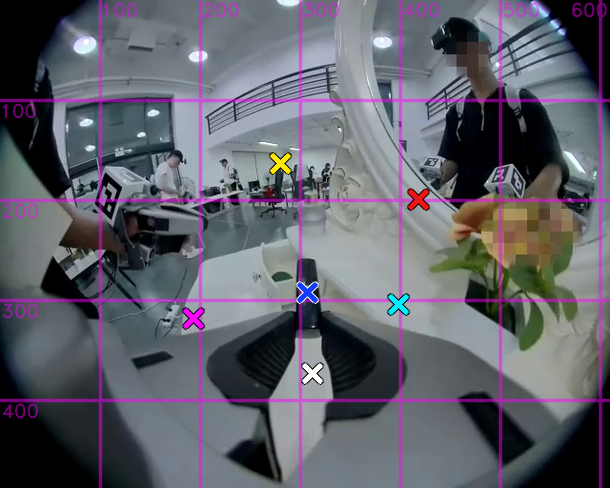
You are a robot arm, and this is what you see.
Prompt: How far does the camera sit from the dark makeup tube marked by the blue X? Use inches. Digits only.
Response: 4.9

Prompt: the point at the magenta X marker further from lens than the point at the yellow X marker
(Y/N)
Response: N

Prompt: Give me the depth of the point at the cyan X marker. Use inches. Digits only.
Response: 6.1

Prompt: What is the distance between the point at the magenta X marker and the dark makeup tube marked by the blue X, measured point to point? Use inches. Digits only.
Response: 11.1

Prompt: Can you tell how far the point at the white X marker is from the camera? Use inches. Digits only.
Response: 6.4

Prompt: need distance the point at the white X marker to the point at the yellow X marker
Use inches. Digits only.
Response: 210.1

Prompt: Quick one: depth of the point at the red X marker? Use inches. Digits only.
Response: 6.4

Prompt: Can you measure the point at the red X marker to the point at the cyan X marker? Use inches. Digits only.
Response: 5.5

